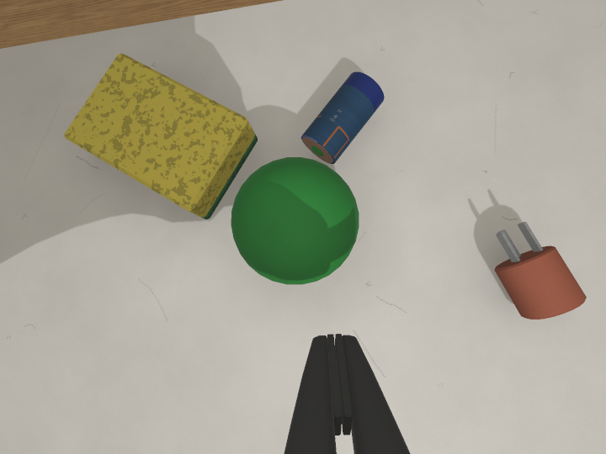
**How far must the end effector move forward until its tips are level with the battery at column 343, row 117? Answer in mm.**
Estimated 112 mm.

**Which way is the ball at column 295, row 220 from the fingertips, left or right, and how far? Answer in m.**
0.015 m to the left, roughly.

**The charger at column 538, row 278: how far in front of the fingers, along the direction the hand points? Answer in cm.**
I'd say 4.2 cm.

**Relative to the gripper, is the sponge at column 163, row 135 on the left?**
yes

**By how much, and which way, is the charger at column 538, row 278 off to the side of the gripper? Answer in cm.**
For the charger at column 538, row 278: 10.3 cm to the right.

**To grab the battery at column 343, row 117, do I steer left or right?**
Right, that's it.

